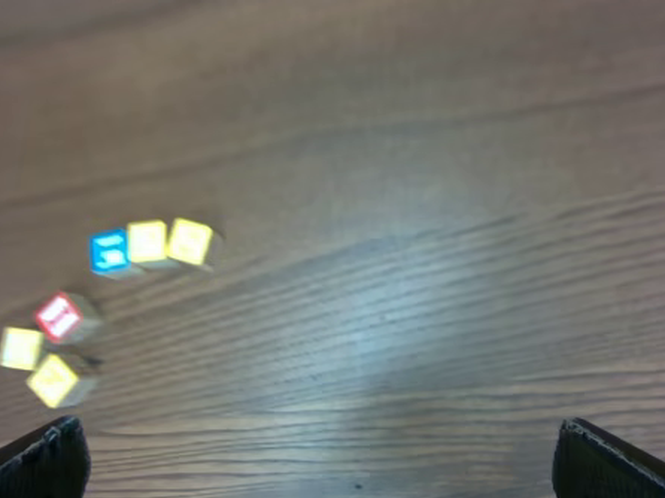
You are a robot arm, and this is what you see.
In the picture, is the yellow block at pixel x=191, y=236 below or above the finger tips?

above

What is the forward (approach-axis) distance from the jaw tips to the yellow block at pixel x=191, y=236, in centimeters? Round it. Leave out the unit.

27

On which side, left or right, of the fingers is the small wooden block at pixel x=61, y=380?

left

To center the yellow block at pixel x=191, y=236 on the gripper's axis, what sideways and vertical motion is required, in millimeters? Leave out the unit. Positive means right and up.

-98, -61

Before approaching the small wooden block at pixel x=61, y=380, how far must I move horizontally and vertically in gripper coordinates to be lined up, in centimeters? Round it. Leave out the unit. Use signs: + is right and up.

-19, -16

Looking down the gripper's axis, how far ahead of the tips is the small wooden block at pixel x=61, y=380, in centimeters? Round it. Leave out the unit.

22

